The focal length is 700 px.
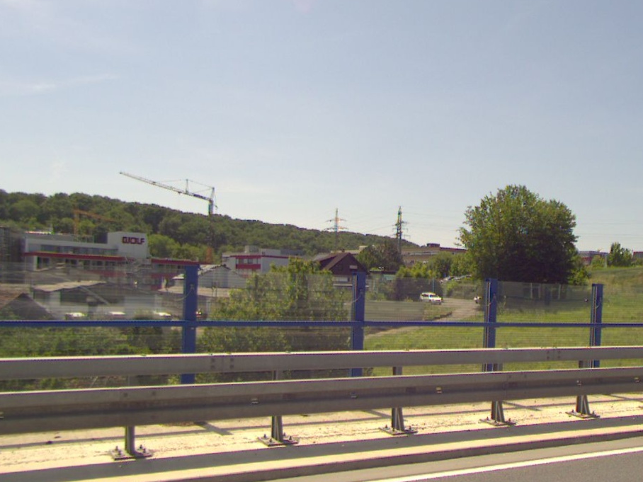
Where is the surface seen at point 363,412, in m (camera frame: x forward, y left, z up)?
(7.61, -0.47, -1.82)

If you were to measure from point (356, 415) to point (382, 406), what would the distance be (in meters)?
0.68

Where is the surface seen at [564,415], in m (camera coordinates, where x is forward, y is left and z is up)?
(7.70, -2.81, -1.94)

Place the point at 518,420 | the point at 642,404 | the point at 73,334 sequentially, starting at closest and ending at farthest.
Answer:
the point at 518,420, the point at 642,404, the point at 73,334

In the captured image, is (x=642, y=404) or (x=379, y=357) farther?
(x=642, y=404)

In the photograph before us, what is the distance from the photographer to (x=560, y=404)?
325 inches

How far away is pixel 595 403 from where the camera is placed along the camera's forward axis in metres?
8.46

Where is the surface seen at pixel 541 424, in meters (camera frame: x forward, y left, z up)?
(7.14, -2.35, -1.88)

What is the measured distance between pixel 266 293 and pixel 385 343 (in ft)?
109

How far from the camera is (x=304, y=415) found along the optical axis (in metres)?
7.17

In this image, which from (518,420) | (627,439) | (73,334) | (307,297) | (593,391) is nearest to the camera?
(627,439)

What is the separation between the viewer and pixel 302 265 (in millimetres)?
40638

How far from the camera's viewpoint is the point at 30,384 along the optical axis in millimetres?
5496

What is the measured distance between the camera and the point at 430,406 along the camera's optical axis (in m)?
7.94

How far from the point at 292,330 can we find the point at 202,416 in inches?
1258

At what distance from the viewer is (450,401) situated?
8313 millimetres

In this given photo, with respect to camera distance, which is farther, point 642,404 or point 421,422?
point 642,404

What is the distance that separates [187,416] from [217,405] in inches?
42.6

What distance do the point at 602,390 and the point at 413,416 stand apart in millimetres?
3540

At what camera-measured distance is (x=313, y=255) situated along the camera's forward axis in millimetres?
41703

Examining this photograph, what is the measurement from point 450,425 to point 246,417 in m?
2.11

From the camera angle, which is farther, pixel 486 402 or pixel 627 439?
pixel 486 402

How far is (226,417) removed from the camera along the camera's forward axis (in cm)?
711
